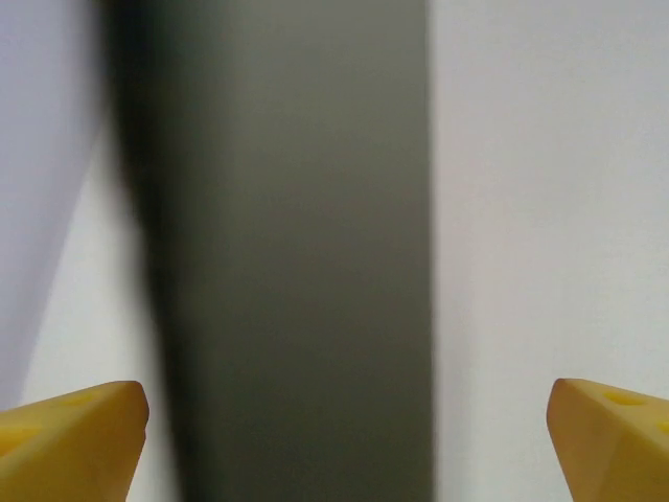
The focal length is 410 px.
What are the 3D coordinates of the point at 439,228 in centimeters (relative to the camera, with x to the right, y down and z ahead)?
(6.6, -1.4, 25.0)

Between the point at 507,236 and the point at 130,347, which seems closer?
the point at 507,236

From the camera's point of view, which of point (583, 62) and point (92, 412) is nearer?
point (92, 412)

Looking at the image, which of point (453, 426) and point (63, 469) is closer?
point (63, 469)

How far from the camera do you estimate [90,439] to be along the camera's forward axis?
0.249 ft

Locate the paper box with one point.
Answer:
[304, 263]

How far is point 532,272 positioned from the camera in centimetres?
21.7

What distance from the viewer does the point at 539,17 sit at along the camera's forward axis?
255 millimetres

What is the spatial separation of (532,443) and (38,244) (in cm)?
52.9

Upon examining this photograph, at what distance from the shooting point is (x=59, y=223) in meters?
0.483

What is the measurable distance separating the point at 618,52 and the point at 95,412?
290mm

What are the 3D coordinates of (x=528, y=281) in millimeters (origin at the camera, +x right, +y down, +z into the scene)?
(105, 16, 217)

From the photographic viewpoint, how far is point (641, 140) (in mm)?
209

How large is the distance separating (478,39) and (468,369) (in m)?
0.214

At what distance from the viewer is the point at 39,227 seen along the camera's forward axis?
0.474 m

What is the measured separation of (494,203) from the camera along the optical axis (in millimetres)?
238

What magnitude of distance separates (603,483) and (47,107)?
1.969 ft

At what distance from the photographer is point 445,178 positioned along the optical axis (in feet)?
0.843
